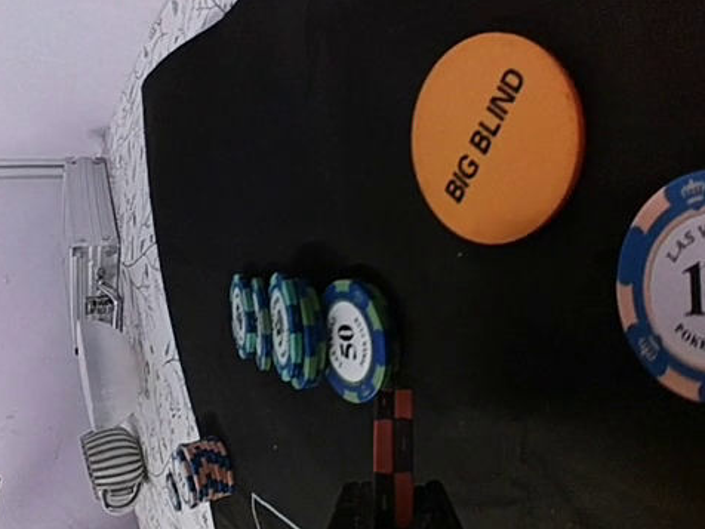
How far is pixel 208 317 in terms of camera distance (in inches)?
10.67

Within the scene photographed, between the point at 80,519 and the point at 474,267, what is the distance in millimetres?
1002

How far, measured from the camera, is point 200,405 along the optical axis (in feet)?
1.002

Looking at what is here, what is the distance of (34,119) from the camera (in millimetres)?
598

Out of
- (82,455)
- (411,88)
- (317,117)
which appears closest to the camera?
(411,88)

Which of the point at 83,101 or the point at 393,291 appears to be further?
the point at 83,101

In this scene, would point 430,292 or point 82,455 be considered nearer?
point 430,292

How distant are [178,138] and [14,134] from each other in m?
0.570

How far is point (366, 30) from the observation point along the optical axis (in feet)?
0.473

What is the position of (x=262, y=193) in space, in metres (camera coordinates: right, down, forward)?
(-0.038, -0.030, 0.209)

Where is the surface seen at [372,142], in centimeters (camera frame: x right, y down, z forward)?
(0.6, -3.6, 14.6)

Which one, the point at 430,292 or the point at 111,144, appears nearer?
the point at 430,292

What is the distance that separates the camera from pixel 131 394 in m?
0.472

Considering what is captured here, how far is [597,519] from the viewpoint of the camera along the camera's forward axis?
0.091 metres

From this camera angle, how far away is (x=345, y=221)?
0.161 meters

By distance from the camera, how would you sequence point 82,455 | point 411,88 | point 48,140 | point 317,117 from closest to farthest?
point 411,88 → point 317,117 → point 48,140 → point 82,455

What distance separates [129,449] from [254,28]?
0.563 metres

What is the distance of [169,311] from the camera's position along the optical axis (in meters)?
0.316

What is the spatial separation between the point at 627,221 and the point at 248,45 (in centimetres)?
17.8

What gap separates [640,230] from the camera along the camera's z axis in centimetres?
8.0

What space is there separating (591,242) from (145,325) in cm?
45.1

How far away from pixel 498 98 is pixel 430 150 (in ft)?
0.081

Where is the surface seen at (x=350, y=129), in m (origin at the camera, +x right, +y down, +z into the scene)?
(-0.001, -0.042, 0.154)
